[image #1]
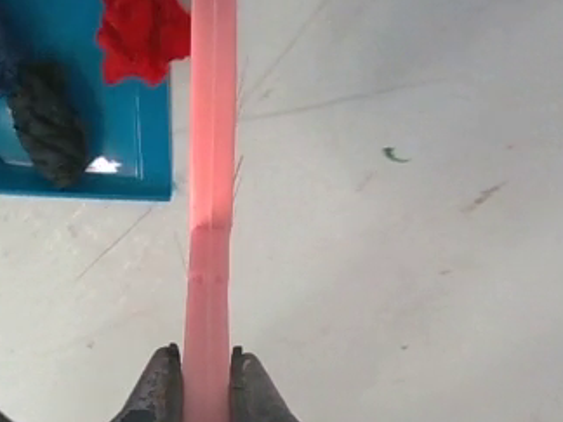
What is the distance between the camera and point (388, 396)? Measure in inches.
15.3

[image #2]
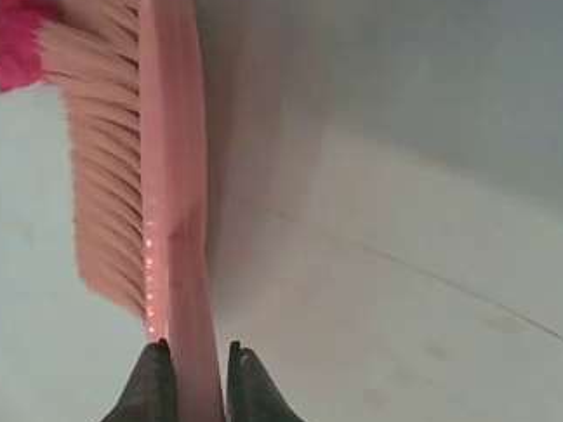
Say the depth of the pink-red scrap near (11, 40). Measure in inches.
9.4

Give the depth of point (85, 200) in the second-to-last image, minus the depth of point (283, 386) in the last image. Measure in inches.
5.9

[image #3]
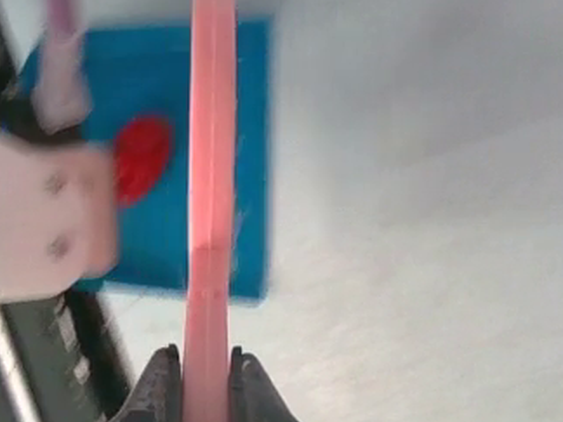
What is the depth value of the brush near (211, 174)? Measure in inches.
6.5

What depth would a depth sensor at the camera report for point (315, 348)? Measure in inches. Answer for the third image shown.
13.7

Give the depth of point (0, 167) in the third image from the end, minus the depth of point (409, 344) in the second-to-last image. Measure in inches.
7.1

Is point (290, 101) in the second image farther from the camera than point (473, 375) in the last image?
No.

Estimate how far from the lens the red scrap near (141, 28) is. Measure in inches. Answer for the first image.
13.0

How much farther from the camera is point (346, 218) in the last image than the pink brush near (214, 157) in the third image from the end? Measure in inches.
6.8

